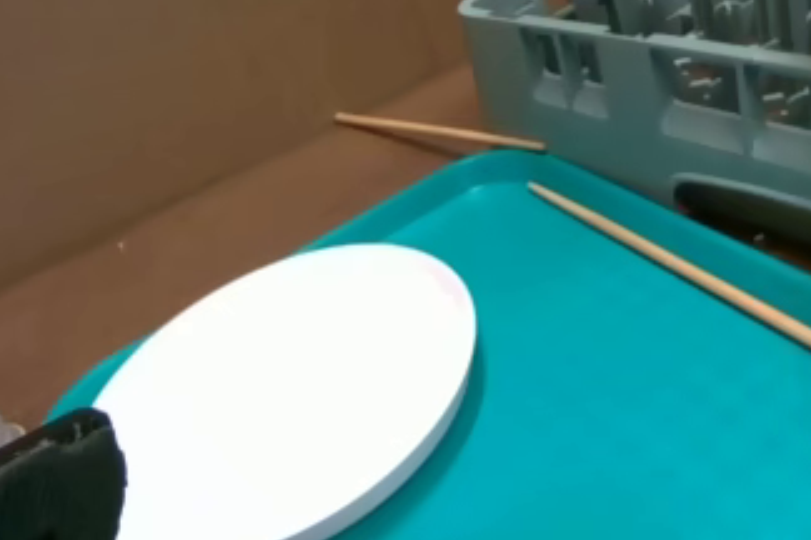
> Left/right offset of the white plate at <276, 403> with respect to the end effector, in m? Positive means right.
-0.108
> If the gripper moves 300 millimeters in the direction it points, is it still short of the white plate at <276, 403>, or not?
no
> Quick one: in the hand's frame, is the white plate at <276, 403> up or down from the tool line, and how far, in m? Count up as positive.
-0.185
